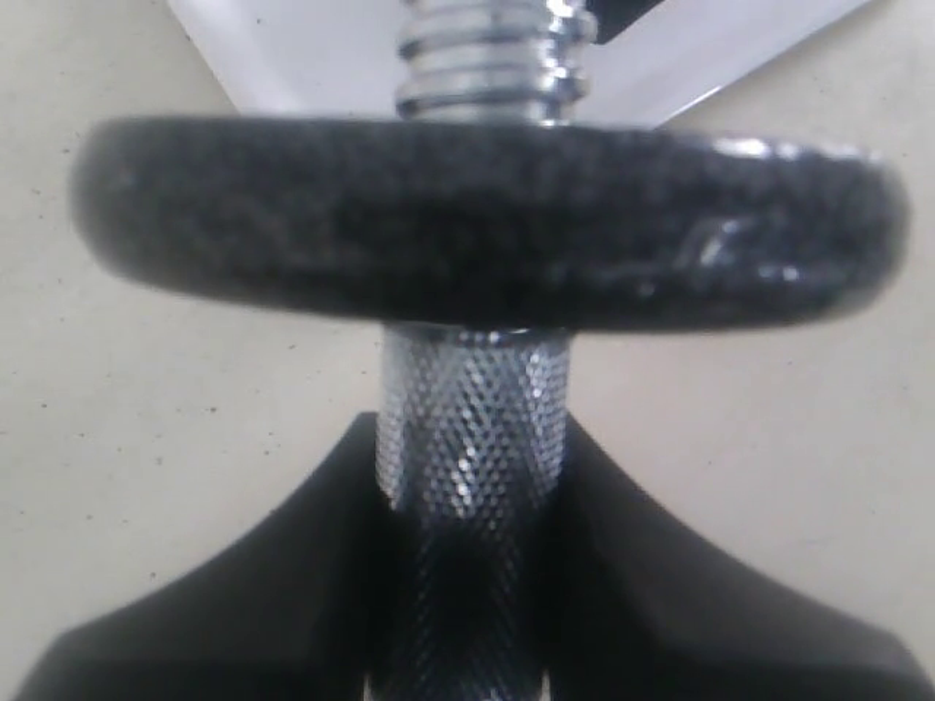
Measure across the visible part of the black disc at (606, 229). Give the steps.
True span ≈ 26.6 cm
Edges: (78, 212), (903, 239)
Span in the image = √((903 - 78)² + (239 - 212)²) = 825 px
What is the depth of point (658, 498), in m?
0.207
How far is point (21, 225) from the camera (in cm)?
22.4
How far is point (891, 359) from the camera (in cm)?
22.6
